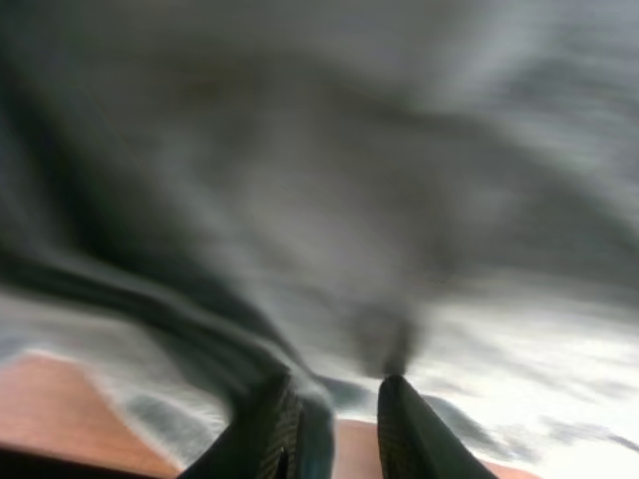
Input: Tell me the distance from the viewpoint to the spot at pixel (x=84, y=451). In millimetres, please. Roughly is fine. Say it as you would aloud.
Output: Two hundred sixty-seven millimetres
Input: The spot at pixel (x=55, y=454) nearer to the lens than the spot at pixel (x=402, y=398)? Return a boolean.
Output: False
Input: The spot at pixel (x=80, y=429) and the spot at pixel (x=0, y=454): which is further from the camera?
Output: The spot at pixel (x=0, y=454)
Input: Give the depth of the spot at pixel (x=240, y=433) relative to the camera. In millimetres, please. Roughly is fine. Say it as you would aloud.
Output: Sixty-six millimetres
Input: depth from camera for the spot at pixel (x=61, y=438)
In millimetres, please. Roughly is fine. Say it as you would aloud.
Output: Two hundred forty-nine millimetres
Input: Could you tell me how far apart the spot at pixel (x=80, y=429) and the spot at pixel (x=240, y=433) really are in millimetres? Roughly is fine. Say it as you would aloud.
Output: Two hundred twelve millimetres
